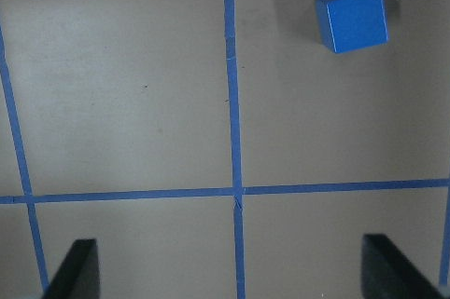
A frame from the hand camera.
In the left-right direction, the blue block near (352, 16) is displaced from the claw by 5.0 in right.
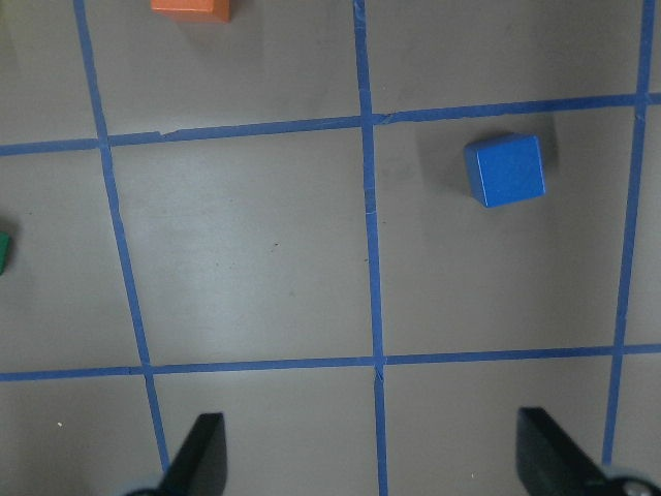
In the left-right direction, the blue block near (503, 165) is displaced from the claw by 4.8 in right.
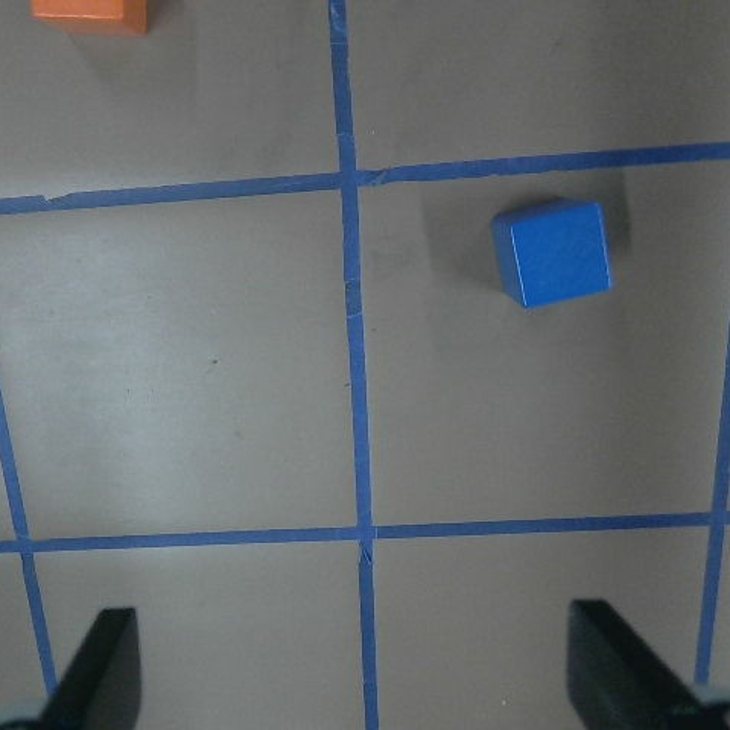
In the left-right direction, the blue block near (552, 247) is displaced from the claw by 4.9 in right.
